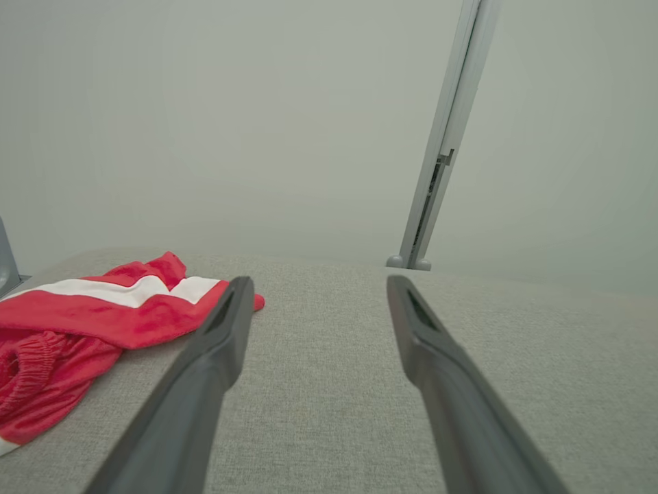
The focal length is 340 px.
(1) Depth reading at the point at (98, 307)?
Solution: Estimated at 0.247 meters.
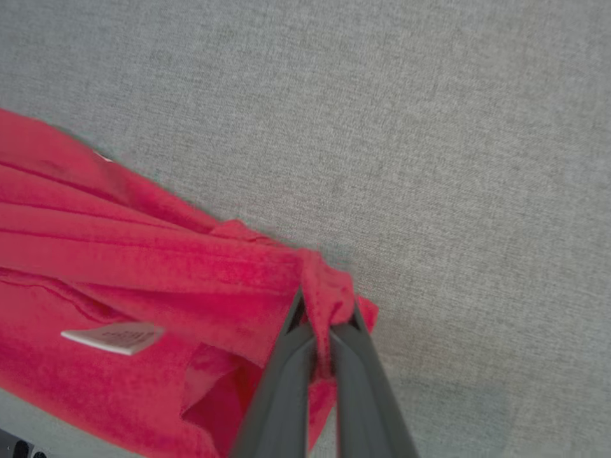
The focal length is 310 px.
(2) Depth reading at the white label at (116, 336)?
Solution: Estimated at 0.137 meters.
